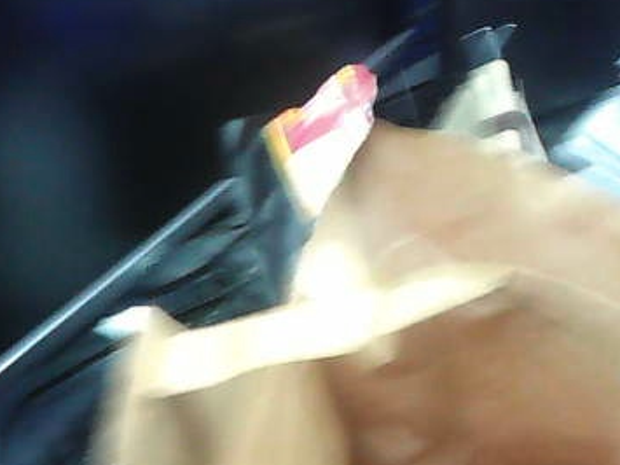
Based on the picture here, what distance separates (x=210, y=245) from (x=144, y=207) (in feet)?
0.471

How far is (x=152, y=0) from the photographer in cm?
40.2

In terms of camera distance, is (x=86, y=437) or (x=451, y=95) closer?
(x=86, y=437)

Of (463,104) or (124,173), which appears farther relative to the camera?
(463,104)

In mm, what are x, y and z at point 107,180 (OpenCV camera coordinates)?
(-109, -28, 425)

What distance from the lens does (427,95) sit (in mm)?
679

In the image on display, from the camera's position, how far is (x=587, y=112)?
759mm

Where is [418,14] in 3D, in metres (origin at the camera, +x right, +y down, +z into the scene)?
(0.086, -0.174, 0.641)

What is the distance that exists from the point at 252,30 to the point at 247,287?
18.2cm

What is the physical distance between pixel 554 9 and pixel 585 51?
0.245 feet

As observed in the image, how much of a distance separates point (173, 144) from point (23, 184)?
0.334 feet

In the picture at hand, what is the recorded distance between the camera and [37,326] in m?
0.424

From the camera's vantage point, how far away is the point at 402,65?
25.90 inches

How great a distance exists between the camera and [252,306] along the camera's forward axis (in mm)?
552

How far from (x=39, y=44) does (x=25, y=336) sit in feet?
0.518

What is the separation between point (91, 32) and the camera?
0.377 m

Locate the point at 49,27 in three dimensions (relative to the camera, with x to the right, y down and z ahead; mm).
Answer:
(-116, -91, 356)

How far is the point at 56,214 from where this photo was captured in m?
0.404

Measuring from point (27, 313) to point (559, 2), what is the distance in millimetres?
501

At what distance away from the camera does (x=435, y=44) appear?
0.646 m
